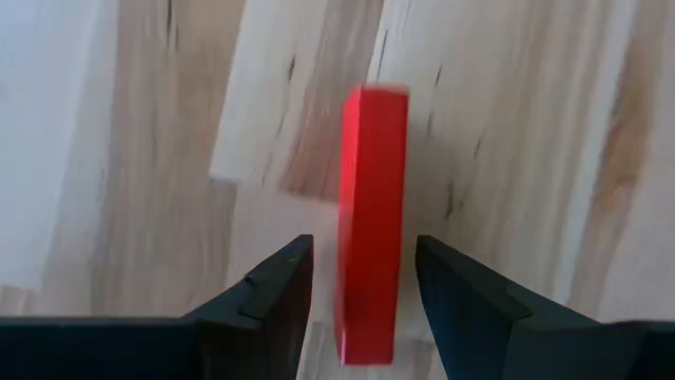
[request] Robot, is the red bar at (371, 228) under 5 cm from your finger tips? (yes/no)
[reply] yes
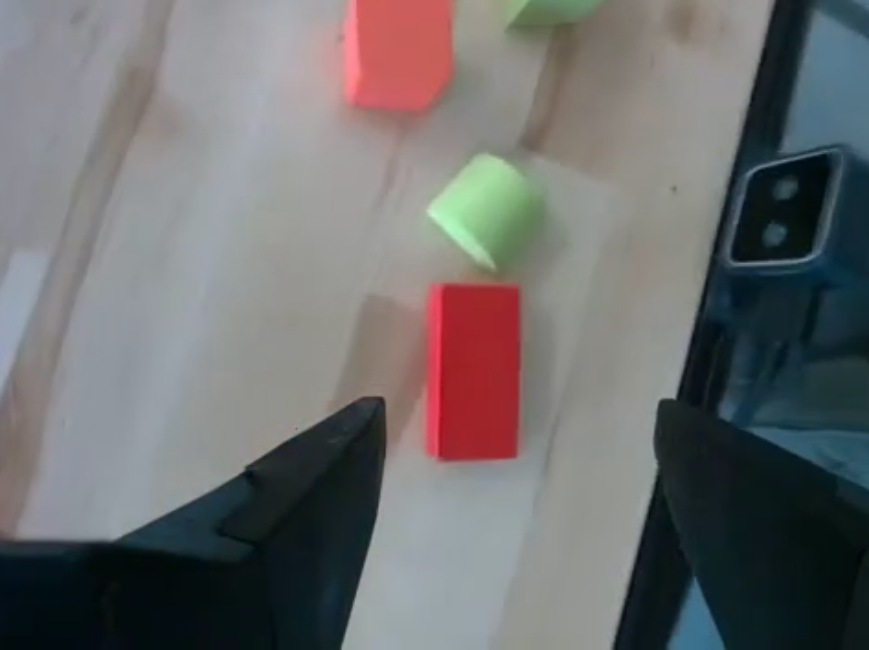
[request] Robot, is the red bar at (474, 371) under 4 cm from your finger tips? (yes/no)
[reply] no
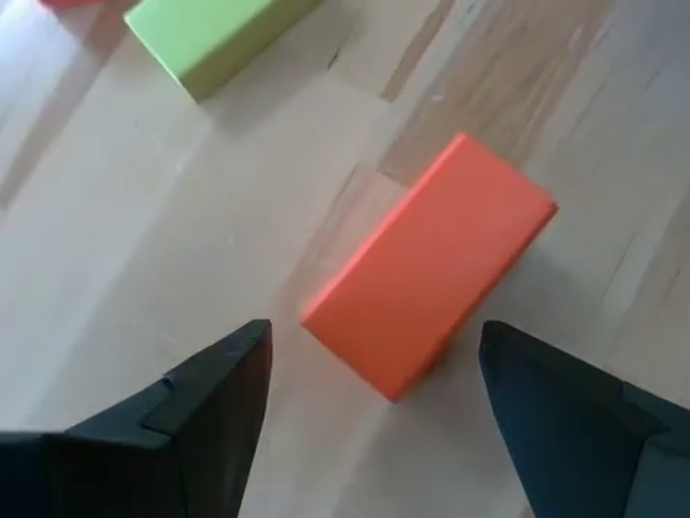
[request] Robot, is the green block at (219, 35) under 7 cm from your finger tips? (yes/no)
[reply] no
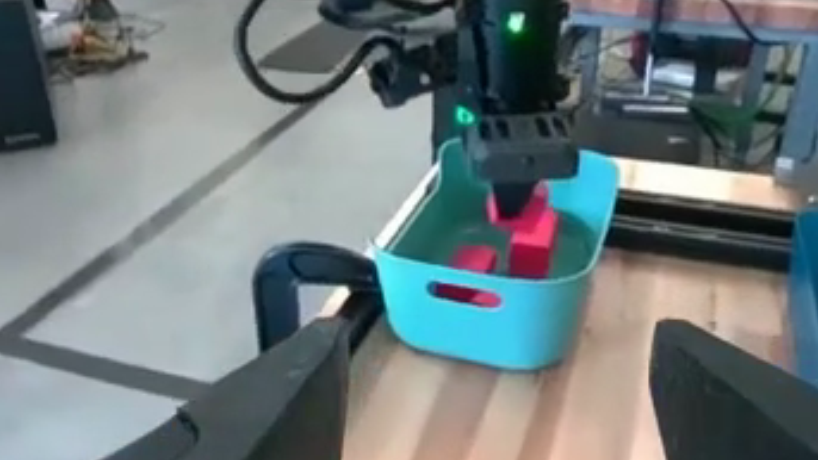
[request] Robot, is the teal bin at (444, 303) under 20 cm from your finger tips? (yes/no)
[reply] no
